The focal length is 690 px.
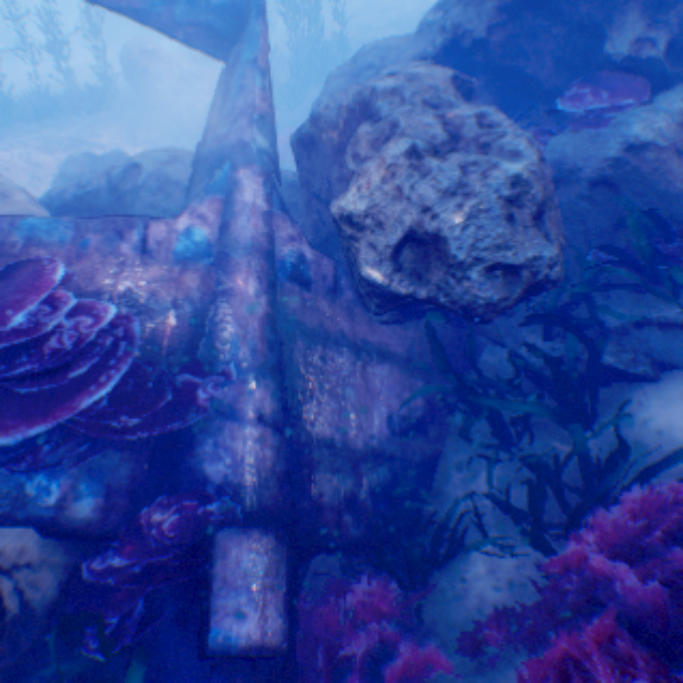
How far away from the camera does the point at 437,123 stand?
6.06m

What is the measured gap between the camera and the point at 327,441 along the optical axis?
20.7ft

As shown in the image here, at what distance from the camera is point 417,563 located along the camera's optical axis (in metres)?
5.66

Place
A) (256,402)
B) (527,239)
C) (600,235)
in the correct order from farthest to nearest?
(600,235), (256,402), (527,239)

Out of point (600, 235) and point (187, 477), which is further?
point (600, 235)

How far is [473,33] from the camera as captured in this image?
854 cm

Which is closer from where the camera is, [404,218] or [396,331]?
[404,218]

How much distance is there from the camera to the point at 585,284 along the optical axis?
6.57m

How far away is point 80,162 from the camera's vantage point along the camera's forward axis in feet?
48.4

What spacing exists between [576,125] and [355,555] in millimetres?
5018

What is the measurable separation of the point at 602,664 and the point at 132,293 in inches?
171

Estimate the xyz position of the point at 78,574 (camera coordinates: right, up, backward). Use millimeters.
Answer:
(-2002, -1721, -5301)

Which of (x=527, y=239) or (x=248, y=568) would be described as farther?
(x=527, y=239)

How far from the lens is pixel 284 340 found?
6.38 metres

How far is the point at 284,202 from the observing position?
706 centimetres

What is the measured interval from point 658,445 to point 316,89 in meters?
21.8

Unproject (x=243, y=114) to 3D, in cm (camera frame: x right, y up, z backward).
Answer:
(-110, 255, -737)

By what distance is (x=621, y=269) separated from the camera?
20.9ft

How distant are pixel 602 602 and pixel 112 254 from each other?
4.63 m

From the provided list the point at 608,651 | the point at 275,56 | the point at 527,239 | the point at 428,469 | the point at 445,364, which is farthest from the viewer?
the point at 275,56

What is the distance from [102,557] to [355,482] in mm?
2252

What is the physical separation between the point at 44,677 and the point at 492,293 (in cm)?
440

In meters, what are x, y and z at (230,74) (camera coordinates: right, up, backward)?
(-1.35, 3.26, -7.91)
